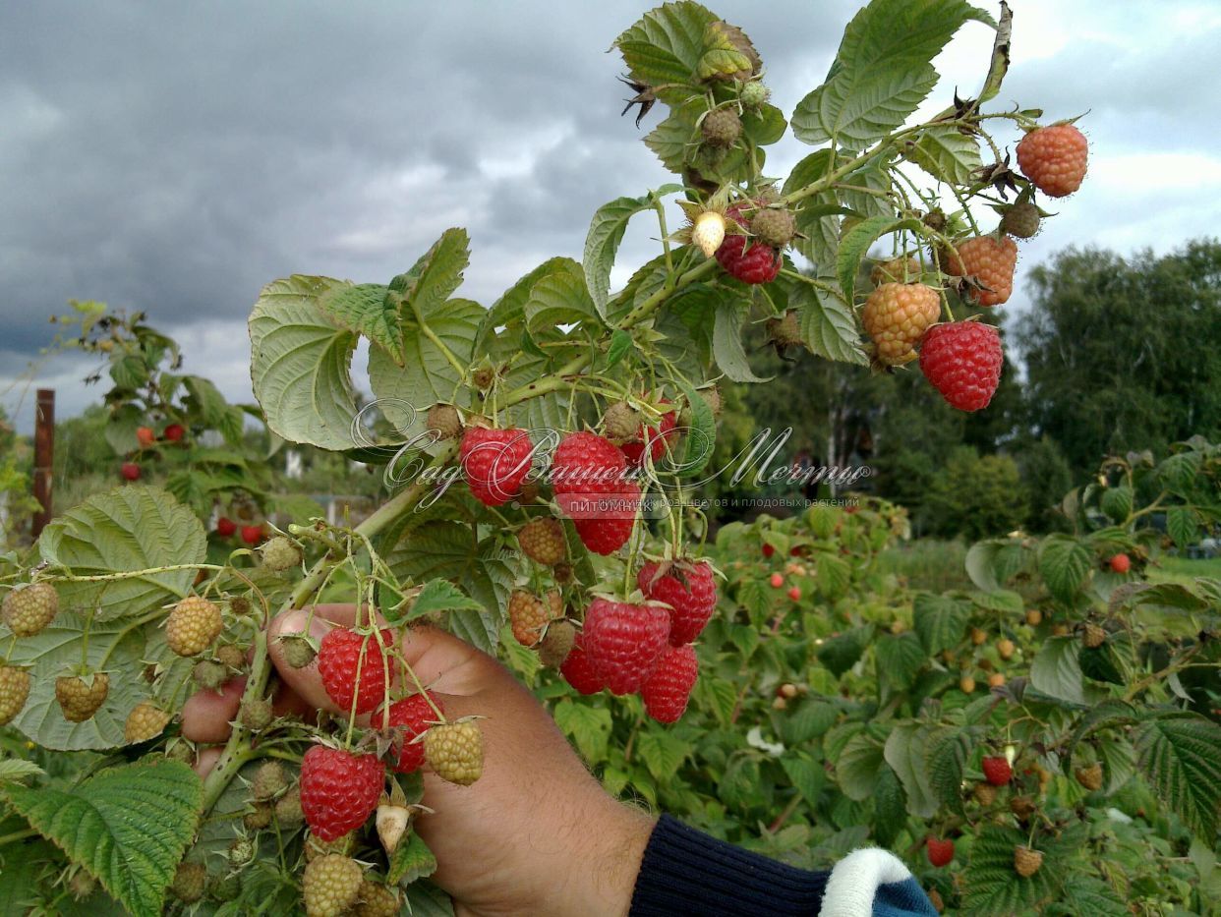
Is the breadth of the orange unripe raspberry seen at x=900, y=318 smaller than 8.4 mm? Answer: no
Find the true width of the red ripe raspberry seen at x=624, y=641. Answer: about 24 mm
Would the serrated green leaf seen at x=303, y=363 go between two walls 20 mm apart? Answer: no
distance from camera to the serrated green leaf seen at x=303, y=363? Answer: about 341 mm
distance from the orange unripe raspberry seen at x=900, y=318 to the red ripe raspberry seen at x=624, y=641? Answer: about 119 mm
